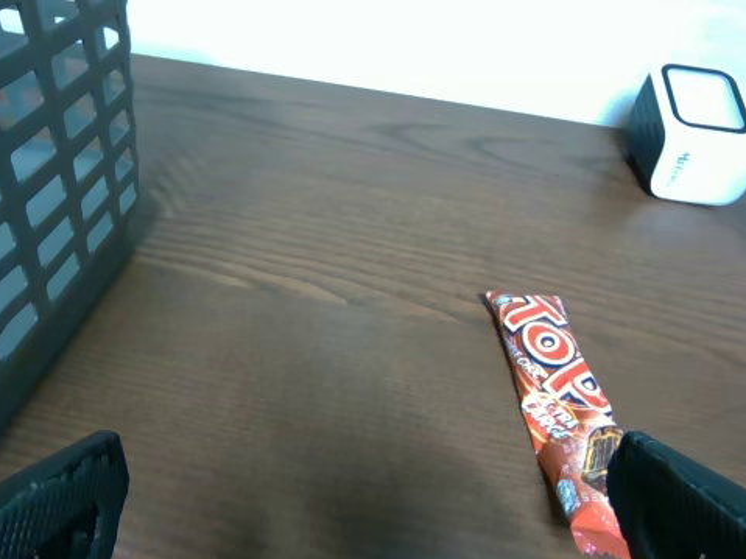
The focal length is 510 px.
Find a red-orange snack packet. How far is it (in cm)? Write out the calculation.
Position in the image: (575, 435)
Endpoints: (531, 434), (609, 408)
Apparent span = √((609 − 531)² + (434 − 408)²) = 82 px
Actual span ≈ 4.1 cm
Distance from the camera = focal length × actual span / apparent span = 510 × 4.1 / 82 = 25.5 cm
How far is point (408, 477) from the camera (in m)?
0.242
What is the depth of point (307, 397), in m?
0.268
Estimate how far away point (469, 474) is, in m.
0.246
